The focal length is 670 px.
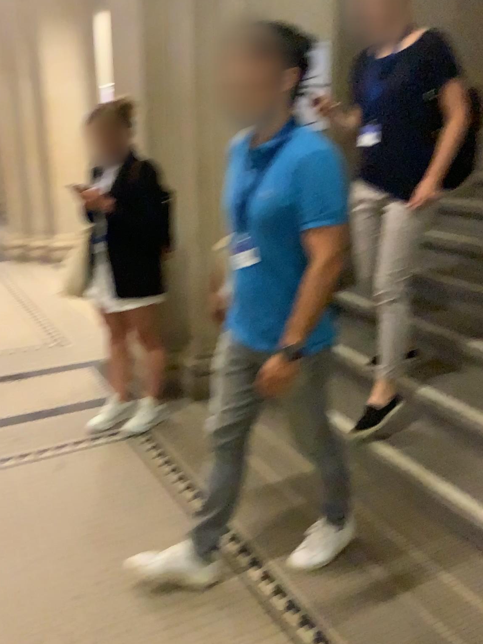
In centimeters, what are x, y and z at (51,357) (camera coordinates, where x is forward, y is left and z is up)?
(422, 119, -22)

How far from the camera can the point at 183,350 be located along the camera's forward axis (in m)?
3.35

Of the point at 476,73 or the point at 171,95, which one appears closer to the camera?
the point at 171,95

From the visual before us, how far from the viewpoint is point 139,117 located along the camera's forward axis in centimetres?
351

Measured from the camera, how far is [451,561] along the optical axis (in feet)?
7.47

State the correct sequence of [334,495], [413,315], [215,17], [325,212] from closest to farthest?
[325,212] < [334,495] < [215,17] < [413,315]

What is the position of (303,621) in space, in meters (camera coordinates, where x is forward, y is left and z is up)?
(1.99, -0.19, -0.90)

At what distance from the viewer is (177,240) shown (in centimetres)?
332

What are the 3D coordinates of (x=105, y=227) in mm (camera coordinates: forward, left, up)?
(2940, 596, 411)

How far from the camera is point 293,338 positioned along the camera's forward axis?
1902 millimetres

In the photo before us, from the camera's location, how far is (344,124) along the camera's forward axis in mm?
2693

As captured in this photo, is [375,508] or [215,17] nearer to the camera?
[375,508]

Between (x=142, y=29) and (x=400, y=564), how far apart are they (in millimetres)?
2756

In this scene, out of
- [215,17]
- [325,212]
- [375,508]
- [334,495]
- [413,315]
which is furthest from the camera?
[413,315]

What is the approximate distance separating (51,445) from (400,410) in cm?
160

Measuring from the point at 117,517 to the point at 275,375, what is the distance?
961 millimetres

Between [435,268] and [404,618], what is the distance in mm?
2169

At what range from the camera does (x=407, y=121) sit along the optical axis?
268cm

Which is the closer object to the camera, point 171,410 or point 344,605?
point 344,605

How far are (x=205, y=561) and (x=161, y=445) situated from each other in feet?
3.14

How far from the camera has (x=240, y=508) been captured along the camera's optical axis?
252cm

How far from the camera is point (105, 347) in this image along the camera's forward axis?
432 cm

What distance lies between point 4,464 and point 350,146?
2.00 m
